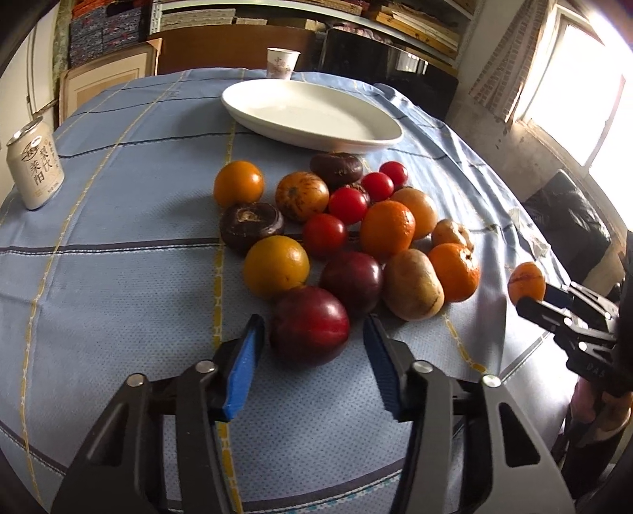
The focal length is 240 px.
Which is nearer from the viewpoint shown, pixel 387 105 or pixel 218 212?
pixel 218 212

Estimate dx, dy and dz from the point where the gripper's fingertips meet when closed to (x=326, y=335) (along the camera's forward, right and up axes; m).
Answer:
(-0.025, 0.006, 0.001)

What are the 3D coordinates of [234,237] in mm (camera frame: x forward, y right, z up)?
(144, -49, 14)

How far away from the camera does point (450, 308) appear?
0.170 metres

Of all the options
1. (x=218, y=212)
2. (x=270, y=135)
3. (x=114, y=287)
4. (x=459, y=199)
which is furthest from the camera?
(x=459, y=199)

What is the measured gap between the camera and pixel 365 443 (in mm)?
94

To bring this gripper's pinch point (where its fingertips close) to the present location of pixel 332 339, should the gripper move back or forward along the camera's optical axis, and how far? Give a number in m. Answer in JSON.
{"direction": "back", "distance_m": 0.024}

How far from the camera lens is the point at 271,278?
12.3 cm

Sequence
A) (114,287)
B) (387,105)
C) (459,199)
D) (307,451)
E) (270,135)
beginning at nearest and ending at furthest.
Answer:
(307,451), (114,287), (270,135), (459,199), (387,105)

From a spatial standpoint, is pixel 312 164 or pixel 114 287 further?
pixel 312 164

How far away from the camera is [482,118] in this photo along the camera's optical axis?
1.115m

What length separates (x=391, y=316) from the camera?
15.3 centimetres

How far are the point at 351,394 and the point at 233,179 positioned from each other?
0.156 meters

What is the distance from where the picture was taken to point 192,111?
0.282 meters

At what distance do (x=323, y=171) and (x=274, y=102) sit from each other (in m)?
0.245

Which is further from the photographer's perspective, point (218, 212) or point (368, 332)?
point (218, 212)

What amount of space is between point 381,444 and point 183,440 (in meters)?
0.098

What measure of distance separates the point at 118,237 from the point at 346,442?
203 millimetres

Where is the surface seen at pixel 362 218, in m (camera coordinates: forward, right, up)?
(0.172, 0.035, 0.030)

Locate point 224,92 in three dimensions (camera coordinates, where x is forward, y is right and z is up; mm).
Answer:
(250, -117, 222)

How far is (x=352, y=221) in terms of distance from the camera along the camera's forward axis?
6.73 inches

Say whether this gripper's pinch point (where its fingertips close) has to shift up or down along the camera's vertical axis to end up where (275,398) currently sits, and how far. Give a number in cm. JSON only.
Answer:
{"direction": "down", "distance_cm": 3.5}

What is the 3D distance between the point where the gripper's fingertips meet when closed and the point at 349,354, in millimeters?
29

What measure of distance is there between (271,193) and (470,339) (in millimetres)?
202

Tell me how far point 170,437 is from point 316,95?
0.486 m

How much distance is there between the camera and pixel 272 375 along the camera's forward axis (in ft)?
0.378

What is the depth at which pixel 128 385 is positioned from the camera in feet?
0.183
